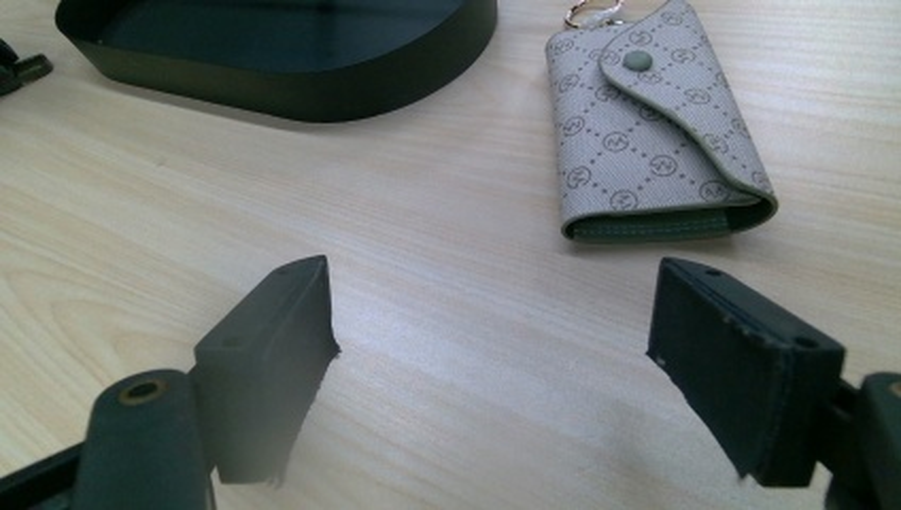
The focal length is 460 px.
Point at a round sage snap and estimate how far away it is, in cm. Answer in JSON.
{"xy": [636, 60], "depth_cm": 16.9}
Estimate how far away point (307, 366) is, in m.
0.08
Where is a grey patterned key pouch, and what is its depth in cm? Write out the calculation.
Position in the image: (664, 181)
Edge pixels: (559, 157), (735, 107)
Size in pixels = √((735 - 559)² + (157 - 107)²) = 183 px
Actual size ≈ 6.0 cm
Distance from the camera = focal length · actual size / size in pixels = 460 · 6.0 / 183 = 15.1 cm
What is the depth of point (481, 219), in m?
0.18
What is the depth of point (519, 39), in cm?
23.6
